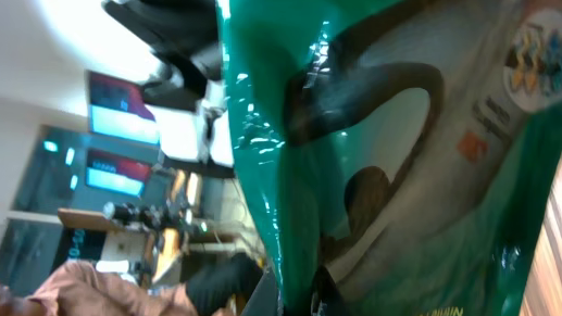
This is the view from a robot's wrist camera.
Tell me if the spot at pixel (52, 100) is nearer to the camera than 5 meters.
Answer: yep
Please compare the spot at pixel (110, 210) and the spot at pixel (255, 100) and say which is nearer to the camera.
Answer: the spot at pixel (255, 100)
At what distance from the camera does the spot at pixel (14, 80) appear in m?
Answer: ~2.93 meters
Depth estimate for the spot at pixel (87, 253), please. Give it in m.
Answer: ~3.08 meters
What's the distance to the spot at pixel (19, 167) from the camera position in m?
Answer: ~3.08 meters
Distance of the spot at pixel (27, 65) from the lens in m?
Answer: ~2.83 meters
